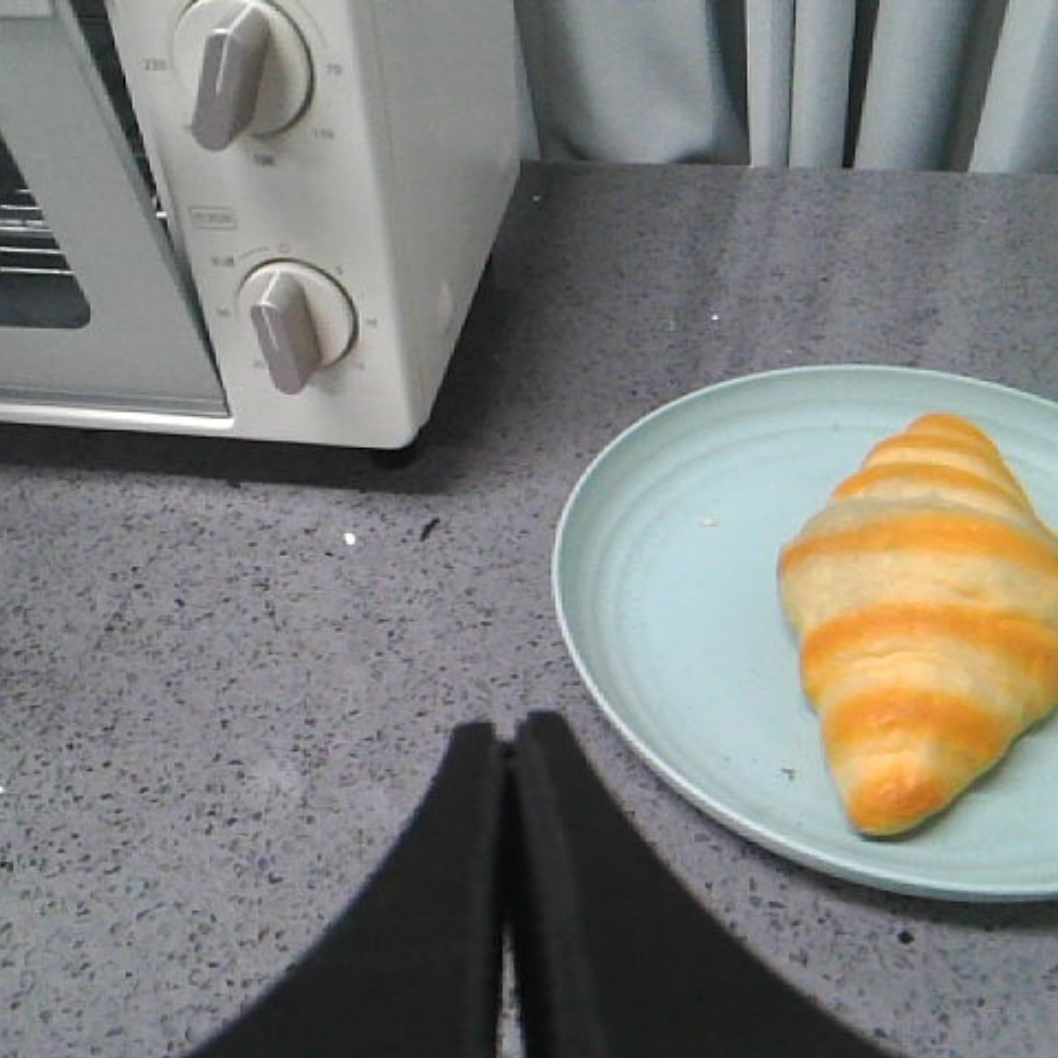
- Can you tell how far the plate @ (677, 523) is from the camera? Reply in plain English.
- Along the camera's viewing axis, the plate @ (677, 523) is 35.9 centimetres out.
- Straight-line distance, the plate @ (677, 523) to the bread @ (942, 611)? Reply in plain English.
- The plate @ (677, 523) and the bread @ (942, 611) are 10.3 centimetres apart.
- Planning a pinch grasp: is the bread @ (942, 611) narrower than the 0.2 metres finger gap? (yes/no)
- Yes
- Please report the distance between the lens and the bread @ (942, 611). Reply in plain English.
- The distance between the lens and the bread @ (942, 611) is 27.3 centimetres.
